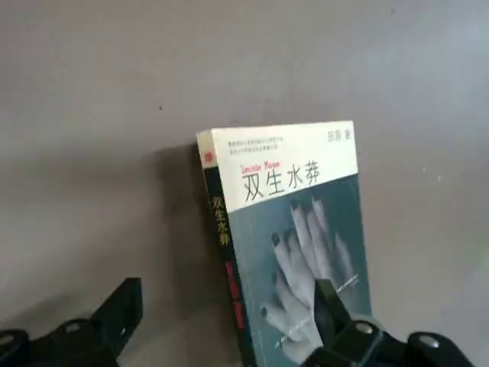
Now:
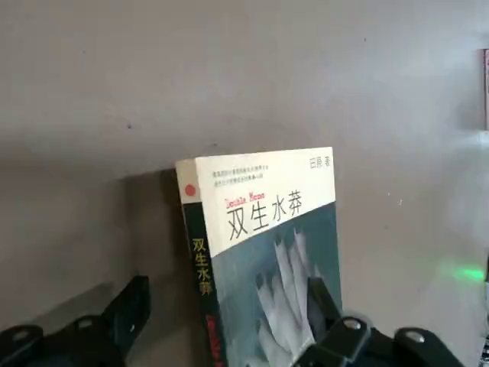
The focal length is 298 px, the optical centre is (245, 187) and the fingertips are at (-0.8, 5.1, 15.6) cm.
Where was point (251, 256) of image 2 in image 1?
[267, 217]
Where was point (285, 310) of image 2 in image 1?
[302, 267]
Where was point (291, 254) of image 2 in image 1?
[309, 219]
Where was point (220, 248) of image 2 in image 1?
[236, 206]
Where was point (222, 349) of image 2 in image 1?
[240, 291]
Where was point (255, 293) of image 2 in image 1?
[272, 249]
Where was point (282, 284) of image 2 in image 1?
[299, 244]
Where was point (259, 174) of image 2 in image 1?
[274, 145]
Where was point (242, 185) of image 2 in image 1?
[257, 154]
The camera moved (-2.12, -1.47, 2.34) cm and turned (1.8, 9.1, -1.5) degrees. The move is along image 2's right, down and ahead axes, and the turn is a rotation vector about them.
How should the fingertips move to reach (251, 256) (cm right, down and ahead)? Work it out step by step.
In image 1: (267, 217)
Lens distortion: small
Without the rotation = (267, 217) rotated by (-1.8, -9.1, 1.5) degrees = (219, 226)
Parallax in x = 219 - 251 = -32 px
Pixels from centre = 219 - 245 = -26 px
Depth = (focal length · move right - pixels from centre · move ahead) / parallax = (298 · (-2.12) - (-26) · 2.34) / (-32) = (-631.76 - (-60.84)) / (-32) = -570.92 / (-32) = 17.8 cm
Right of the camera = (x - centre x) · depth / focal length = (251 - 245) · 17.8 / 298 = 0.4 cm
Down from the camera = (y - centre y) · depth / focal length = (256 - 187) · 17.8 / 298 = 4.1 cm
From the fingertips = (right, down, depth) - fingertips = (0.4, 4.1, 17.8) - (-0.8, 5.1, 15.6) = (1.2, -1.0, 2.2) cm
Is that point where the fingertips would close? no
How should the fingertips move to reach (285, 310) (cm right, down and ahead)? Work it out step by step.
In image 1: (302, 267)
Lens distortion: small
Without the rotation = (302, 267) rotated by (-1.8, -9.1, 1.5) degrees = (252, 277)
Parallax in x = 252 - 285 = -33 px
Pixels from centre = 252 - 245 = 7 px
Depth = (focal length · move right - pixels from centre · move ahead) / parallax = (298 · (-2.12) - 7 · 2.34) / (-33) = (-631.76 - 16.38) / (-33) = -648.14 / (-33) = 19.6 cm
Right of the camera = (x - centre x) · depth / focal length = (285 - 245) · 19.6 / 298 = 2.6 cm
Down from the camera = (y - centre y) · depth / focal length = (310 - 187) · 19.6 / 298 = 8.1 cm
From the fingertips = (right, down, depth) - fingertips = (2.6, 8.1, 19.6) - (-0.8, 5.1, 15.6) = (3.4, 3.0, 4.0) cm
Is that point where the fingertips would close? no
